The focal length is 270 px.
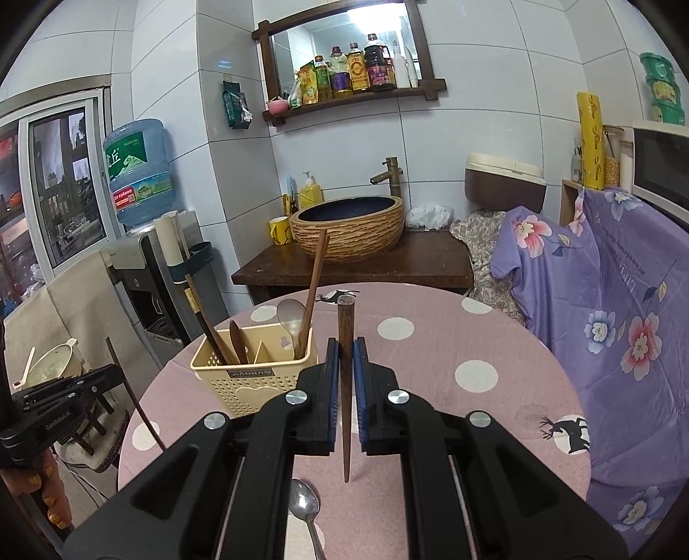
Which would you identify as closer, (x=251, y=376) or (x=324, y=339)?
(x=251, y=376)

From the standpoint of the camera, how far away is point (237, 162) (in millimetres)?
898

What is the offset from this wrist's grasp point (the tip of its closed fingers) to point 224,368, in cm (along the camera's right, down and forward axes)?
(-12.9, 5.8, 11.8)

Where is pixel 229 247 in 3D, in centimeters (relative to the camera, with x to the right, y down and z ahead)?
(-43.3, -11.5, 92.4)

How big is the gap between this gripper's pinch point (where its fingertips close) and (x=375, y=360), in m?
0.329

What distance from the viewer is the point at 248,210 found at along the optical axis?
98.0 cm

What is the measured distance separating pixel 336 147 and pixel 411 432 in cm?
113.7

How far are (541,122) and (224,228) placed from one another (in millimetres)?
1324

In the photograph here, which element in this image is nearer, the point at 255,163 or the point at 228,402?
the point at 228,402

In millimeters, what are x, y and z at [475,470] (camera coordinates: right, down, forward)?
(35, 51, 50)

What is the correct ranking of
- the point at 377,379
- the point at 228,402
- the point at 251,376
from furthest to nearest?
the point at 228,402, the point at 251,376, the point at 377,379

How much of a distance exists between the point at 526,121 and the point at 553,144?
0.153 metres

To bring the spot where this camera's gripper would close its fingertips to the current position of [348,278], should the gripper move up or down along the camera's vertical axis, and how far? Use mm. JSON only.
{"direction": "up", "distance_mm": 35}

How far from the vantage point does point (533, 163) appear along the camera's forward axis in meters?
0.801

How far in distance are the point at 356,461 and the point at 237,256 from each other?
2.774 ft

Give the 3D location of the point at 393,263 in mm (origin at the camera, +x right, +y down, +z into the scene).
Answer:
(140, -44, 765)

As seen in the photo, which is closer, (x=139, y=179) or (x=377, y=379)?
(x=377, y=379)

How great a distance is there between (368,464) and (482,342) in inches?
11.32

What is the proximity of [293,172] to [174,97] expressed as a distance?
65.4 cm

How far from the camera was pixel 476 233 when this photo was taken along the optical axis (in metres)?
0.807

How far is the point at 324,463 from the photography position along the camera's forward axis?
10.86 inches

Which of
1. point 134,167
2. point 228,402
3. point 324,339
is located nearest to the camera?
point 228,402

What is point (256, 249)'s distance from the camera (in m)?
1.037

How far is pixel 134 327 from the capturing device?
89.5 centimetres

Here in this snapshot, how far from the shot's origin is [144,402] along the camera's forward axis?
1.233 feet

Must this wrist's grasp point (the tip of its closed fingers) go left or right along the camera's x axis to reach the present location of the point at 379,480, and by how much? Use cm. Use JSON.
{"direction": "right", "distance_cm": 3.9}

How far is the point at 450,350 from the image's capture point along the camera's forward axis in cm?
42.2
